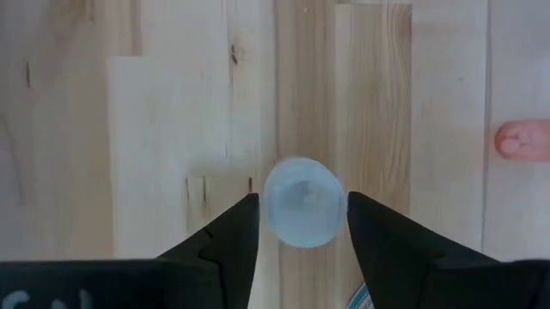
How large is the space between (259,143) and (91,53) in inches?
4.33

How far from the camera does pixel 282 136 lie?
0.16 m

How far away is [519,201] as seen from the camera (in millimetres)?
164

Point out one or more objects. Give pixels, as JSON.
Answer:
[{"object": "pale-blue-topped bottle", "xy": [301, 202]}]

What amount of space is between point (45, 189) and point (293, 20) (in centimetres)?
17.5

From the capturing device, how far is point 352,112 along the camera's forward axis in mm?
161

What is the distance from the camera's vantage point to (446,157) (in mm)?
162

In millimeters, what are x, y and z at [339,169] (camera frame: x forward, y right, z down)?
(162, 36, 7)

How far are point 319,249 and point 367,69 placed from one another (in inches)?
4.29

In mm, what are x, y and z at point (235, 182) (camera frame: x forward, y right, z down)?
(163, -24, 15)

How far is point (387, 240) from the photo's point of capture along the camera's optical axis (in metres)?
0.07

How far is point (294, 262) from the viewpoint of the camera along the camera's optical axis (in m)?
0.17

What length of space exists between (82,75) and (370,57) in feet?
0.55

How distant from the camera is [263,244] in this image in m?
0.16

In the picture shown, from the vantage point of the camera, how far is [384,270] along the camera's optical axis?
0.250ft
